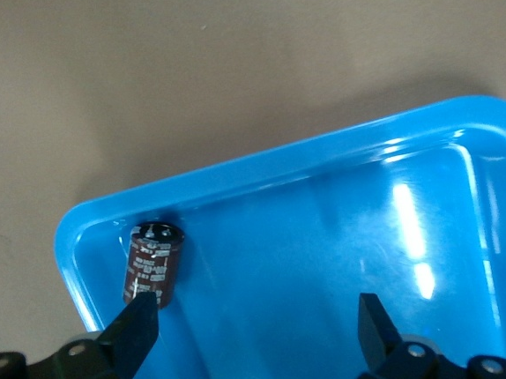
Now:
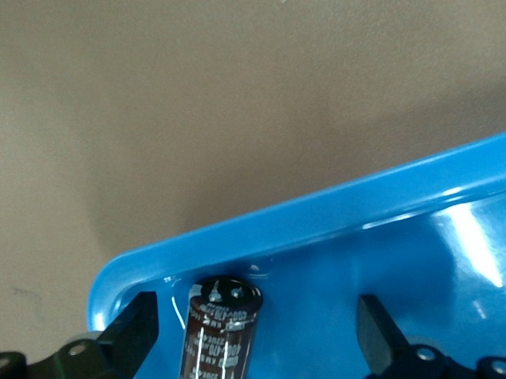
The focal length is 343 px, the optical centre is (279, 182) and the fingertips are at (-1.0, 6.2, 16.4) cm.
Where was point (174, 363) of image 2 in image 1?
[119, 280]
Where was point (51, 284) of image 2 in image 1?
[20, 228]
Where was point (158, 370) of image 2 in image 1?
[107, 285]
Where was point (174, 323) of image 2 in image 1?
[121, 254]
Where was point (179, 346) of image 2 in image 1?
[123, 269]
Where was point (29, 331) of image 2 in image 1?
[0, 267]
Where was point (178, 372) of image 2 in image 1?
[123, 287]
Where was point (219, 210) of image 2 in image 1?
[157, 174]
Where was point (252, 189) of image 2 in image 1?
[180, 160]
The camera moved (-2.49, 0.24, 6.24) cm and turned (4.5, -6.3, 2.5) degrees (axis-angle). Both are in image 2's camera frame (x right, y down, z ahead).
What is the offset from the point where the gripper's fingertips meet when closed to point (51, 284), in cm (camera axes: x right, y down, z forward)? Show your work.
Match in image 1: (20, 228)
Lens distortion: small
Without the rotation = (20, 228) rotated by (-4.5, 6.3, -2.5) degrees = (74, 261)
Shift in x = 74 - 51 = 23 px
Pixels from centre = 74 - 279 = -205 px
Depth = (focal length × move right - pixels from centre × move ahead) / shift = (343 × (-2.49) - (-205) × 6.24) / 23 = (-854.07 - (-1279.2)) / 23 = 425.13 / 23 = 18.5 cm
Right of the camera ≈ -12.5 cm
Down from the camera ≈ 5.6 cm
Offset = (right, down, depth) - fingertips = (-12.5, 5.6, 18.5) - (-1.0, 6.2, 16.4) = (-11.5, -0.6, 2.1) cm
Is that point where the fingertips would close? no
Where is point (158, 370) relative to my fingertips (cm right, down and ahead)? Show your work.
Match in image 1: (107, 285)
Lens distortion: small
Without the rotation = (107, 285) rotated by (-4.5, 6.3, -2.5) degrees = (153, 316)
Shift in y = 316 - 370 = -54 px
Pixels from centre = 316 - 182 = 134 px
Depth = (focal length × move down - pixels from centre × move ahead) / shift = (343 × 0.24 - 134 × 6.24) / (-54) = (82.32 - 836.16) / (-54) = -753.84 / (-54) = 14.0 cm
Right of the camera = (x - centre x) × depth / focal length = (158 - 279) × 14.0 / 343 = -4.9 cm
Down from the camera = (y - centre y) × depth / focal length = (370 - 182) × 14.0 / 343 = 7.7 cm
Offset = (right, down, depth) - fingertips = (-4.9, 7.7, 14.0) - (-1.0, 6.2, 16.4) = (-3.9, 1.5, -2.4) cm
Is that point where the fingertips would close? maybe
